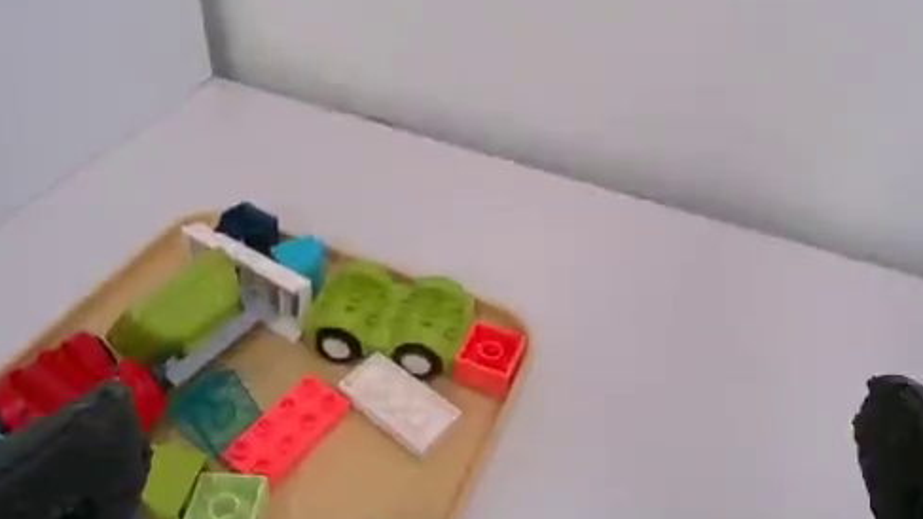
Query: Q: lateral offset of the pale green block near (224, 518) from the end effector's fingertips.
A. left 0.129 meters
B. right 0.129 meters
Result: A. left 0.129 meters
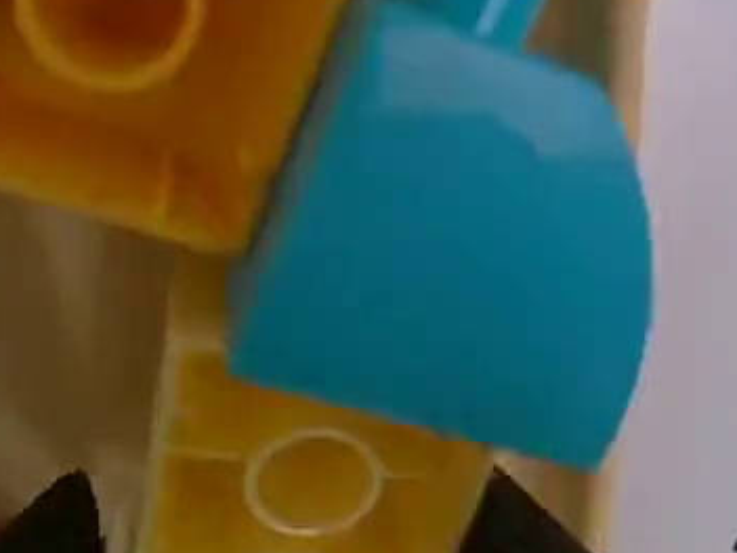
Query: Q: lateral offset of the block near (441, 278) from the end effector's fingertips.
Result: Right 0.011 meters
